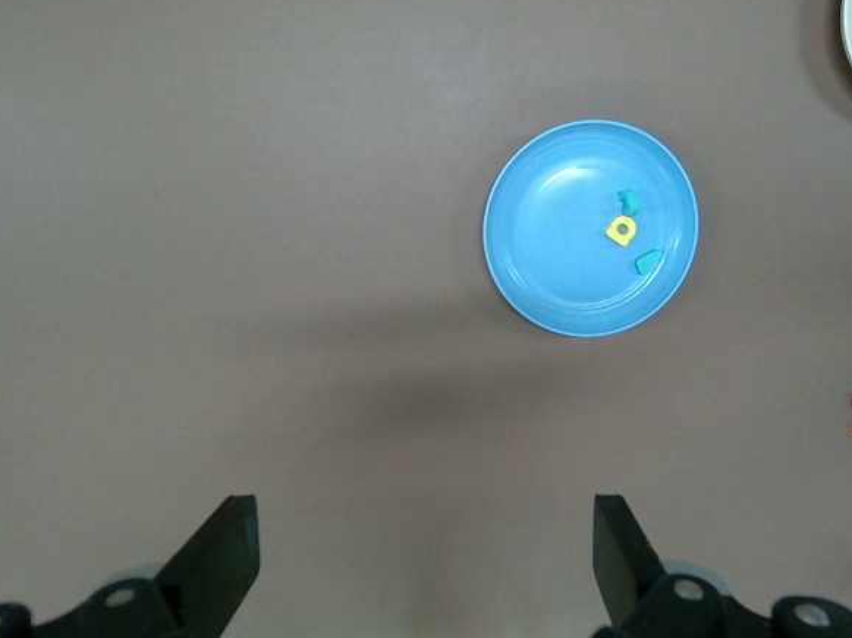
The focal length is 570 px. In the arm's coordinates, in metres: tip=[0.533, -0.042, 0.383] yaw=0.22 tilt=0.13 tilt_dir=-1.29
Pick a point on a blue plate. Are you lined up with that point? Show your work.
Blue plate: pixel (574, 282)
Spot straight below the gripper: (449, 270)
Error right in the picture ≈ 0.119 m
Error up in the picture ≈ -0.014 m
Picture right, in the arm's axes = (cos(yaw), sin(yaw)) = (cos(0.22), sin(0.22)) = (0.976, 0.218)
Picture up, in the arm's axes = (-sin(yaw), cos(yaw)) = (-0.218, 0.976)
Move = error right × picture right + error up × picture up = 0.119 × (0.976, 0.218) + (-0.014) × (-0.218, 0.976) = (0.119, 0.012) m
New position = tip + move = (0.533, -0.042) + (0.119, 0.012) = (0.652, -0.030) m
Distance to move = √(0.119² + 0.012²) = 0.120 m
Lined up (within 0.02 m)? 0.120 ≥ 0.02, so no
